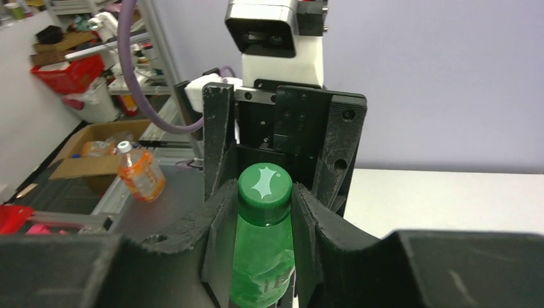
Q: After rotating the image a quarter turn to the left, would the green cap located at (265, 182) sit above or below the bottle located at (138, 171)?
A: above
Q: Would shifting the bottle located at (138, 171) to the right, in the camera's view, reduce its clearance from the green cap located at (265, 182)?
A: yes
Q: Using a camera frame where z increases straight out from the lens, is the z value of the green cap located at (265, 182) larger than that of the bottle located at (138, 171)?
A: no
